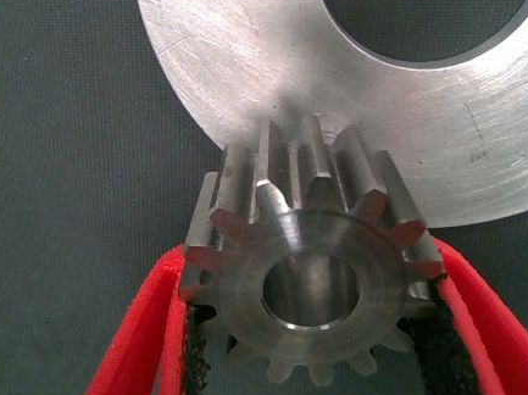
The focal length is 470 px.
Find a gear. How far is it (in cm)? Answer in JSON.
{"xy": [311, 254], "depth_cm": 7.4}
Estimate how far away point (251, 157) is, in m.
0.099
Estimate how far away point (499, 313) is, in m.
0.069
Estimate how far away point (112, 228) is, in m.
0.143
